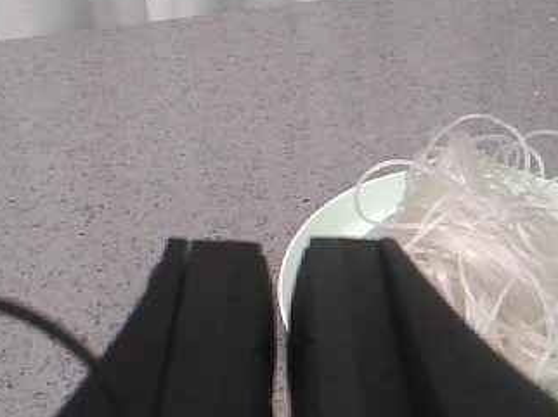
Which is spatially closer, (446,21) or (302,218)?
(302,218)

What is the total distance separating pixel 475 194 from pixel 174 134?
0.256m

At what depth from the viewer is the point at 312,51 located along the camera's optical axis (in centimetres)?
63.8

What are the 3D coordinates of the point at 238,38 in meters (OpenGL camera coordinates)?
(-0.033, 0.135, -0.665)

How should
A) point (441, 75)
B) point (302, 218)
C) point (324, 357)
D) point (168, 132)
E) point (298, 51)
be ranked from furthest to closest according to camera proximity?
point (298, 51) → point (441, 75) → point (168, 132) → point (302, 218) → point (324, 357)

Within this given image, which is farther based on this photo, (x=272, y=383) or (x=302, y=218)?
(x=302, y=218)

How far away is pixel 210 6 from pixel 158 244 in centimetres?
31.4

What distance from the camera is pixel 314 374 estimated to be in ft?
0.295

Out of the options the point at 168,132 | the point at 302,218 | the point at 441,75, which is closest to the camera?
the point at 302,218

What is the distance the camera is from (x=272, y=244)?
0.461 metres

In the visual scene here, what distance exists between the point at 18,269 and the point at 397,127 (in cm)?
24.6

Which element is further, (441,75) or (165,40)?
(165,40)

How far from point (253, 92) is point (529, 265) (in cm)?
30.0

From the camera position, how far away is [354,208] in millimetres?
455

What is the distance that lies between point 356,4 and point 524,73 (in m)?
0.173

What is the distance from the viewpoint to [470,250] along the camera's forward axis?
33.7 cm

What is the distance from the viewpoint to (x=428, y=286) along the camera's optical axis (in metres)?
0.101

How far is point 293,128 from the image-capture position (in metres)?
0.552

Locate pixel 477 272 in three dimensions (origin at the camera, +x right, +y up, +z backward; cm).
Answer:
(7.7, -2.4, -33.6)

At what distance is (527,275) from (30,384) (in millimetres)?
221

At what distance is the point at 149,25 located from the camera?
695mm

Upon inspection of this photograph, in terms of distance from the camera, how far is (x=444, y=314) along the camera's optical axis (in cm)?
9.4

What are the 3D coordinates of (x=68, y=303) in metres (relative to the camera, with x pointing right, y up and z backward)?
(-0.105, -0.047, -0.434)
